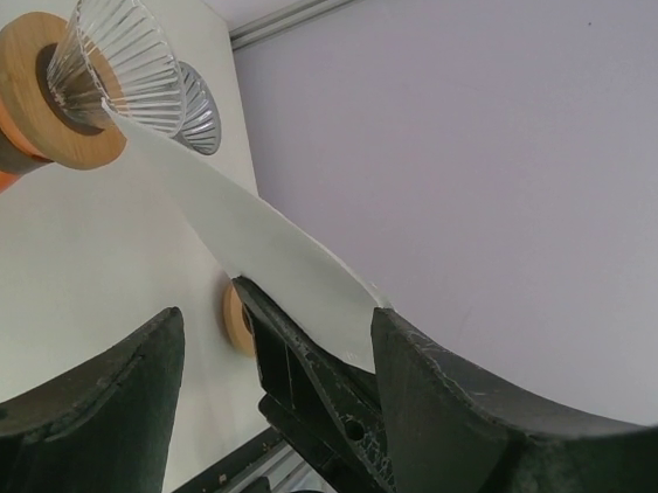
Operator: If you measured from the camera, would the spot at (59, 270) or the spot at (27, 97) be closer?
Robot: The spot at (27, 97)
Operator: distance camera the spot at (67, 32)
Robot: About 26.6 centimetres
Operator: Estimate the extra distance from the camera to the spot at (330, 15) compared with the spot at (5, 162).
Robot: About 59.8 centimetres
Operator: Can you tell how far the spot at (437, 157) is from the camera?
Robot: About 84.7 centimetres
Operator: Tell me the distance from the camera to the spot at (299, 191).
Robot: About 91.8 centimetres
